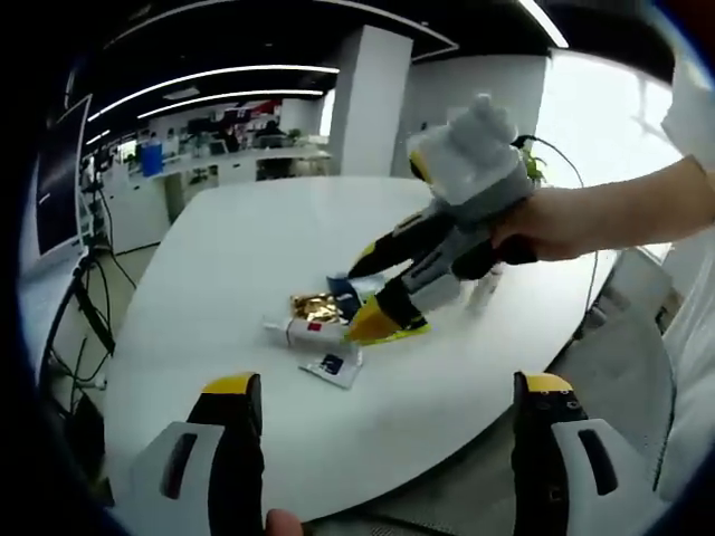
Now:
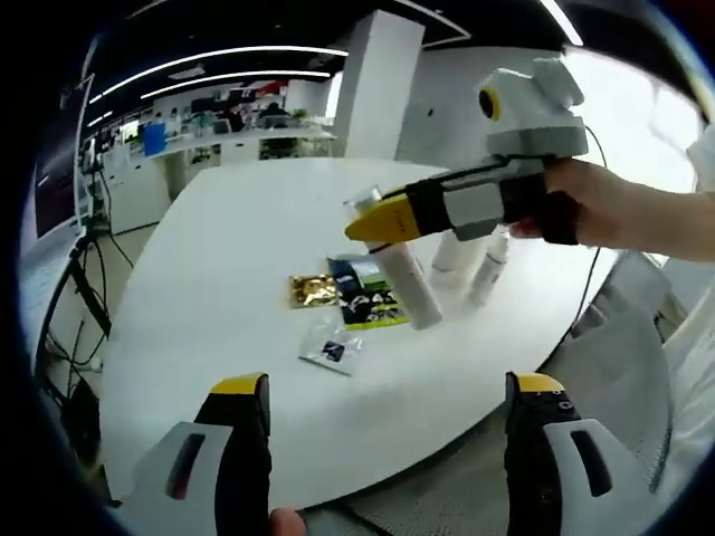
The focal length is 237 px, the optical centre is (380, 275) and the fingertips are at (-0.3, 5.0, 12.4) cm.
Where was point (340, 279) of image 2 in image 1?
[340, 297]
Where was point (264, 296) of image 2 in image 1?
[264, 315]
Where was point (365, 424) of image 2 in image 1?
[367, 435]
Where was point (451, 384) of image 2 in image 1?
[454, 394]
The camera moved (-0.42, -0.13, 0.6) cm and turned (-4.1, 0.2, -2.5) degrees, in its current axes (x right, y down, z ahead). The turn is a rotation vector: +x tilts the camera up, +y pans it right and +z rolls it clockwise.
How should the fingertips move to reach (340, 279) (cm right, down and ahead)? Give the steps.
In image 1: (340, 297)
Lens distortion: small
With the camera's turn undone = (340, 297) rotated by (4.1, -0.2, 2.5) degrees = (339, 278)
Parallax in x = 339 - 340 = -1 px, too small to triangulate
Estimated depth ≈ 34.4 cm
Right of the camera ≈ -5.9 cm
Down from the camera ≈ 0.7 cm
From the fingertips = (right, down, depth) - fingertips = (-5.9, 0.7, 34.4) - (-0.3, 5.0, 12.4) = (-5.6, -4.3, 22.0) cm
Between the fingers? no
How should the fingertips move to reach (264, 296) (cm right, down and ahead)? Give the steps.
In image 1: (264, 315)
Lens distortion: small
With the camera's turn undone = (264, 315) rotated by (4.1, -0.2, 2.5) degrees = (263, 293)
Parallax in y = 293 - 296 = -3 px, too small to triangulate
Estimated depth ≈ 29.2 cm
Right of the camera ≈ -15.8 cm
Down from the camera ≈ 2.9 cm
From the fingertips = (right, down, depth) - fingertips = (-15.8, 2.9, 29.2) - (-0.3, 5.0, 12.4) = (-15.5, -2.1, 16.8) cm
Between the fingers? no
